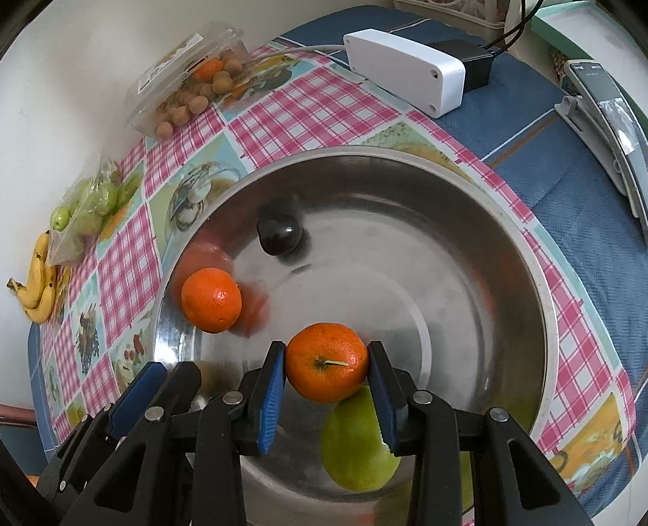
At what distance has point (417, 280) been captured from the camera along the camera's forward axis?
137 mm

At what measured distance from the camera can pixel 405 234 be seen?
0.471 ft

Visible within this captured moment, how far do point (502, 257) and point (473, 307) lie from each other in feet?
0.104

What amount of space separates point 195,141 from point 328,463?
0.307 metres

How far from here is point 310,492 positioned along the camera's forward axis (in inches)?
4.39

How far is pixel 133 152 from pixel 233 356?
39.2 centimetres

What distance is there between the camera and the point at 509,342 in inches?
4.00

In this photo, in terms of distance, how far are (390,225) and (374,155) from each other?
0.136 feet

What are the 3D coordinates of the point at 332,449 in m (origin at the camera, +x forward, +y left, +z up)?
(0.095, -0.004, -0.082)

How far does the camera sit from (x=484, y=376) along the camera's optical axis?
107 mm

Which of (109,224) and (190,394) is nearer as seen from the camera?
(190,394)

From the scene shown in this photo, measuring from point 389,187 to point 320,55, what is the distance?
0.730 feet

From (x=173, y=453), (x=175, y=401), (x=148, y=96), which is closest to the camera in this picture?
(x=173, y=453)

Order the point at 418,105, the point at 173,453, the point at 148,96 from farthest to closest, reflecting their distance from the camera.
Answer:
the point at 148,96, the point at 418,105, the point at 173,453

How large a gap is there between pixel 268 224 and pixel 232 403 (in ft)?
0.348

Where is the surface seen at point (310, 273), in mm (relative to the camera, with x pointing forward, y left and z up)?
(159, 8, -6)

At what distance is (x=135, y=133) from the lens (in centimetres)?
31.2

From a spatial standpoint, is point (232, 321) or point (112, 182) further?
point (112, 182)

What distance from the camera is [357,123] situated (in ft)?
0.612

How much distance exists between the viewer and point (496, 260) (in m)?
0.108

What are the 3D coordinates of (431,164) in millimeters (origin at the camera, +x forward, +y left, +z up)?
(120, -55, 52)

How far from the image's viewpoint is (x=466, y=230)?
12.0cm

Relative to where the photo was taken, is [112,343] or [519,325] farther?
[112,343]
